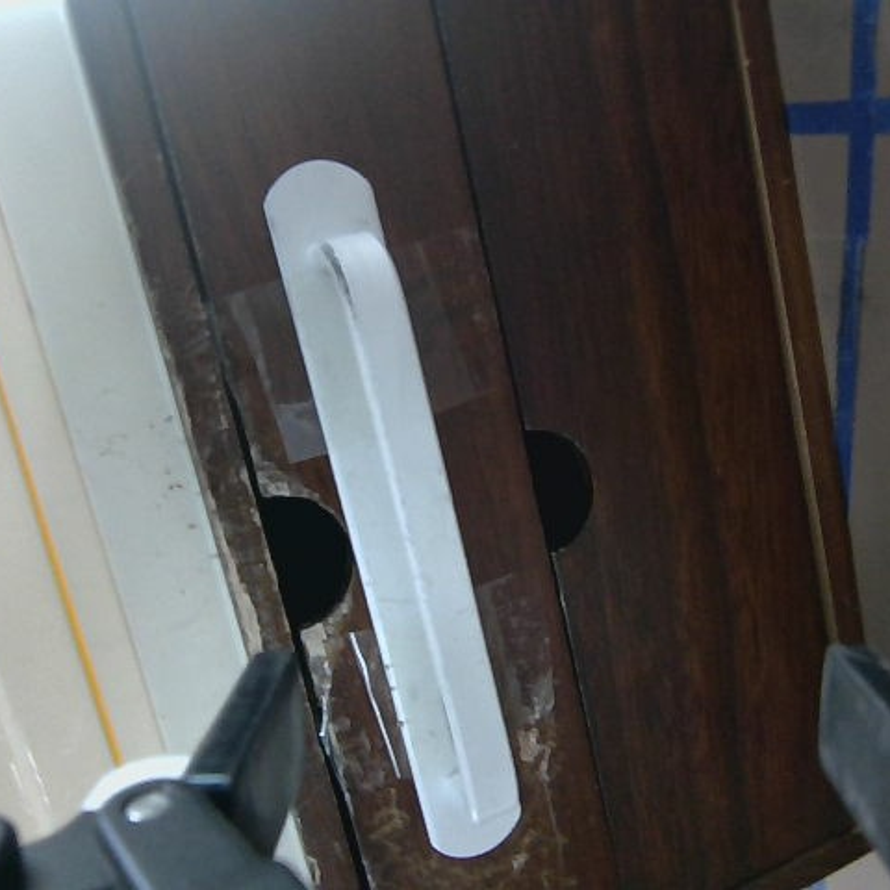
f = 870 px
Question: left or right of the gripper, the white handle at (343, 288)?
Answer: Left.

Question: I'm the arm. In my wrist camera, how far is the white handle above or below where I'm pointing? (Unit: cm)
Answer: Up by 6.4 cm.

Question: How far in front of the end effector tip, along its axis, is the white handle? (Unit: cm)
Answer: 6.1 cm.

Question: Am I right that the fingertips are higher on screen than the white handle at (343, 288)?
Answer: No.

